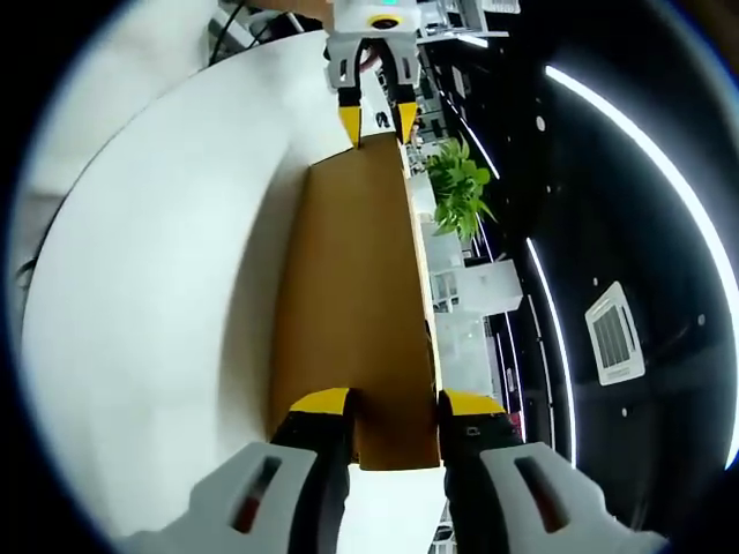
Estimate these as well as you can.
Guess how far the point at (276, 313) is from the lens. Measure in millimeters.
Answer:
It's roughly 173 mm from the lens.
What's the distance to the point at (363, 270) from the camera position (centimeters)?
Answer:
Maybe 15.1 cm.
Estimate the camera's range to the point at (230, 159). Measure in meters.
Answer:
Estimated at 0.140 m.
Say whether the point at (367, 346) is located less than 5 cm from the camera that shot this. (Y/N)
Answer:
N.
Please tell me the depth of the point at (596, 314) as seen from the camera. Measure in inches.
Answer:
Roughly 76.3 in.
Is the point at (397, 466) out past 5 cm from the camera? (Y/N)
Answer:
Y.
